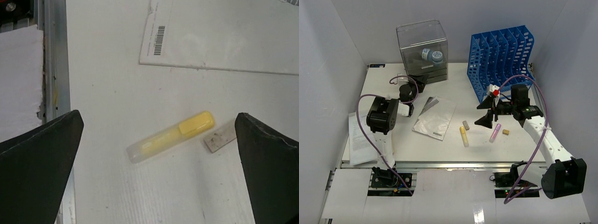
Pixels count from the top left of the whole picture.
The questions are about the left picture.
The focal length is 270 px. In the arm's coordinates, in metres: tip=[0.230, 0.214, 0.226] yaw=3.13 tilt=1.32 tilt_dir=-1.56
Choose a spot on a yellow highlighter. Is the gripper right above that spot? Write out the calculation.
Yellow highlighter: pixel (171, 136)
Going straight down, the gripper lands at: (183, 172)
Offset right in the picture ≈ -0.013 m
Offset up in the picture ≈ 0.042 m
Picture right, in the arm's axes = (cos(yaw), sin(yaw)) = (cos(3.13), sin(3.13)) = (-1.000, 0.012)
Picture up, in the arm's axes = (-sin(yaw), cos(yaw)) = (-0.012, -1.000)
Move = offset right * picture right + offset up * picture up = -0.013 * (-1.000, 0.012) + 0.042 * (-0.012, -1.000) = (0.012, -0.042) m
New position = tip + move = (0.230, 0.214) + (0.012, -0.042) = (0.242, 0.172) m
Distance to move = sqrt(0.012^2 + (-0.042)^2) = 0.044 m
Lined up (within 0.02 m)? 0.044 >= 0.02, so no
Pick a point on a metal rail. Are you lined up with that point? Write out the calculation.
Metal rail: pixel (53, 23)
Going straight down, the gripper lands at: (183, 172)
Offset right in the picture ≈ -0.220 m
Offset up in the picture ≈ 0.250 m
Picture right, in the arm's axes = (cos(yaw), sin(yaw)) = (cos(3.13), sin(3.13)) = (-1.000, 0.012)
Picture up, in the arm's axes = (-sin(yaw), cos(yaw)) = (-0.012, -1.000)
Move = offset right * picture right + offset up * picture up = -0.220 * (-1.000, 0.012) + 0.250 * (-0.012, -1.000) = (0.217, -0.253) m
New position = tip + move = (0.230, 0.214) + (0.217, -0.253) = (0.447, -0.039) m
Distance to move = sqrt(0.217^2 + (-0.253)^2) = 0.333 m
Lined up (within 0.02 m)? 0.333 >= 0.02, so no
